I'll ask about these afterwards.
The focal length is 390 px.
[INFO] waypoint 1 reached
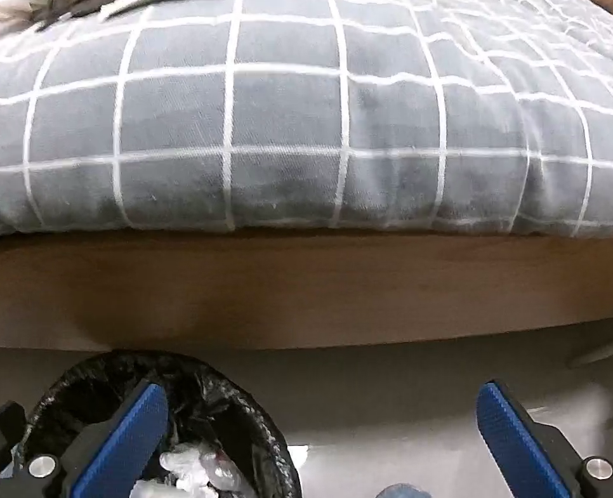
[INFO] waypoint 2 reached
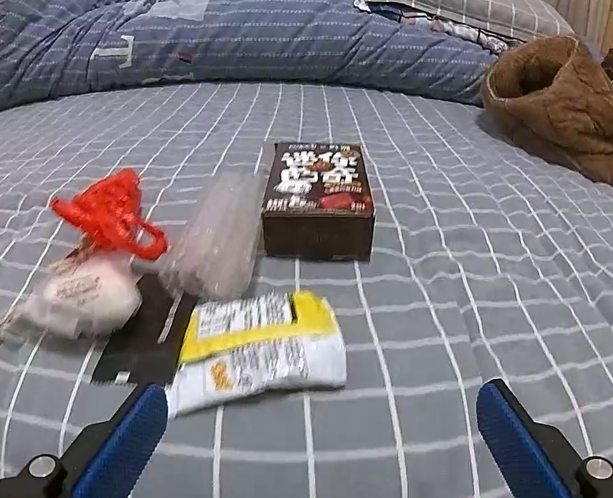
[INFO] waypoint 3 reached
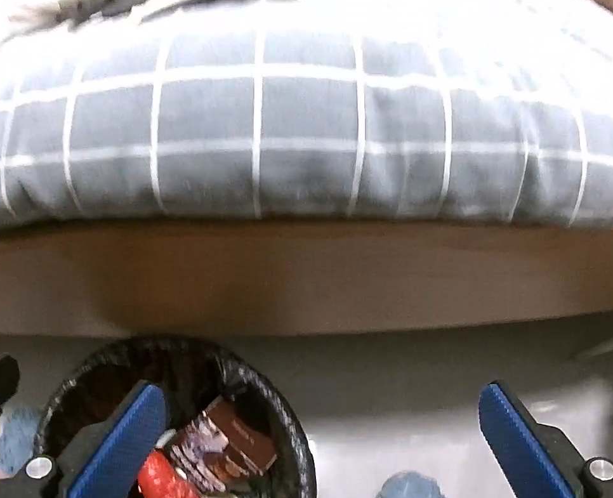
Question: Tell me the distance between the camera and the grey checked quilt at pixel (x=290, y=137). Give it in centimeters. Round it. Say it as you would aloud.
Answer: Eighteen centimetres.

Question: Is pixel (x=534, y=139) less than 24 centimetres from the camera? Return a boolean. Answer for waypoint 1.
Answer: True

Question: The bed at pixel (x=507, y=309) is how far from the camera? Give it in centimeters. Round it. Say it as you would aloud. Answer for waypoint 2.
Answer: Twenty-nine centimetres.

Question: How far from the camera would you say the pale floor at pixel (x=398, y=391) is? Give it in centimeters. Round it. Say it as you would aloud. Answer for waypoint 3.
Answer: Fifty-eight centimetres.

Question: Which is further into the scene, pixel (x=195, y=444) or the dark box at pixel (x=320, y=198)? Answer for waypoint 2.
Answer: The dark box at pixel (x=320, y=198).

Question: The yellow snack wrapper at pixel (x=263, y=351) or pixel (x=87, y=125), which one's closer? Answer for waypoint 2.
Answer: The yellow snack wrapper at pixel (x=263, y=351).

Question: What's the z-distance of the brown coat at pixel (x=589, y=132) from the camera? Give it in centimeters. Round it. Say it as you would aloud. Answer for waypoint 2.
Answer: Fifty-four centimetres.

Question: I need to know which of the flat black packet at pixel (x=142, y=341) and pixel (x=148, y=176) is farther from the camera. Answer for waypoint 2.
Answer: Pixel (x=148, y=176).

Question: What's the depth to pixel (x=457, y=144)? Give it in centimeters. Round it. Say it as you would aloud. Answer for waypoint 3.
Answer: Eighteen centimetres.

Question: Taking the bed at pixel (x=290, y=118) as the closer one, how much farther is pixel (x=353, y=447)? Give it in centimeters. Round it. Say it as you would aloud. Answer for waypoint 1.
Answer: Thirty-six centimetres.

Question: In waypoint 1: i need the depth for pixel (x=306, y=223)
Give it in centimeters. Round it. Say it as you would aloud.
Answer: Nineteen centimetres.

